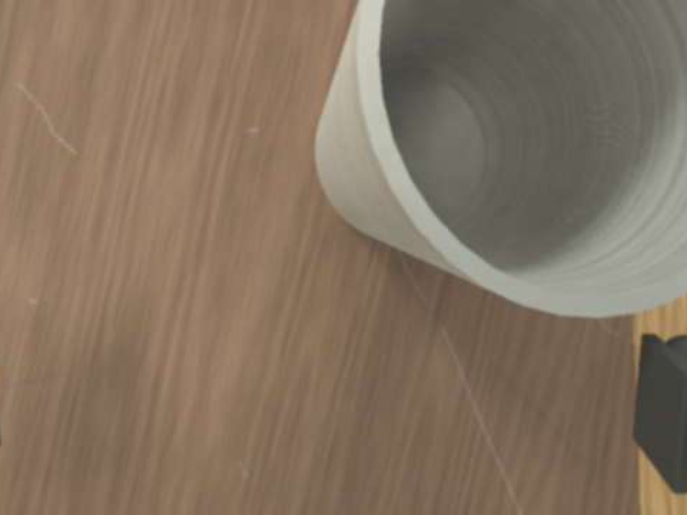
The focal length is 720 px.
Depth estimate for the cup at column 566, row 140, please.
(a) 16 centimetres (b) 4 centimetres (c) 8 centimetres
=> a
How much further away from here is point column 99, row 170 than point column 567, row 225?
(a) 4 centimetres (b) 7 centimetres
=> a
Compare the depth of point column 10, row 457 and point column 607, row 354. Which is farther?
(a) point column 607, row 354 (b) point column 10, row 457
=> a
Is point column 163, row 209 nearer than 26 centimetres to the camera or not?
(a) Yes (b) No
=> a
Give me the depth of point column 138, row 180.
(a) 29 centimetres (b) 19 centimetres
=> b
